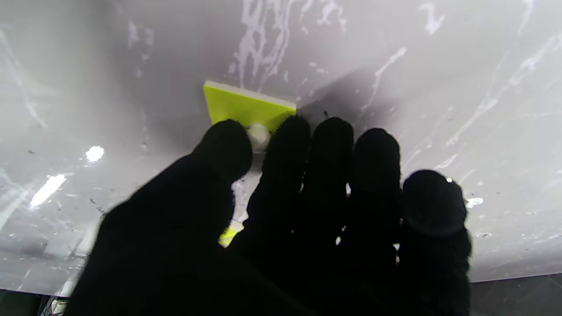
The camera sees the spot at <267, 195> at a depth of 4.1 inches.
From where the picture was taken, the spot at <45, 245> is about 11.6 inches away.
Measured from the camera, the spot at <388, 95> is 4.0 inches away.
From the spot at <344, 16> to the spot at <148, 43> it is 2.7 inches.
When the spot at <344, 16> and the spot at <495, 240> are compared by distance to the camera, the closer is the spot at <344, 16>.
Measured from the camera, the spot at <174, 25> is 3.2 inches away.
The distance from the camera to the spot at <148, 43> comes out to 3.4 inches.
